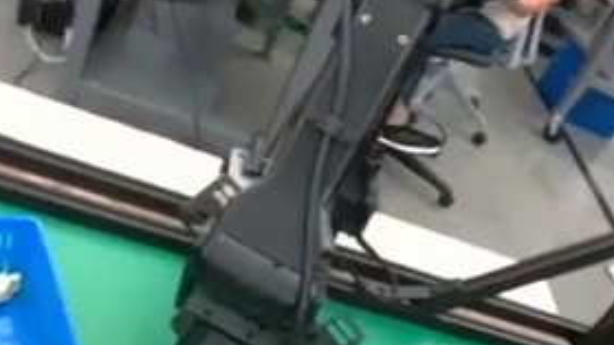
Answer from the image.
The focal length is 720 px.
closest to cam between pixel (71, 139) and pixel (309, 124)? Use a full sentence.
Measured from the camera, the closer of pixel (71, 139) and pixel (309, 124) is pixel (309, 124).
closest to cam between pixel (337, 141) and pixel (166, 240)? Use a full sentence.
Measured from the camera, the closer of pixel (337, 141) and pixel (166, 240) is pixel (337, 141).
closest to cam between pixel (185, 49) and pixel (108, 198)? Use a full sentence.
Measured from the camera, the closer of pixel (185, 49) and pixel (108, 198) is pixel (108, 198).
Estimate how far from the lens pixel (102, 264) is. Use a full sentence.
The camera sees pixel (102, 264) at a depth of 635mm.
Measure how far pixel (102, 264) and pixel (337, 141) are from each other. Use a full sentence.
As the crow flies, pixel (102, 264) to pixel (337, 141) is 301mm.
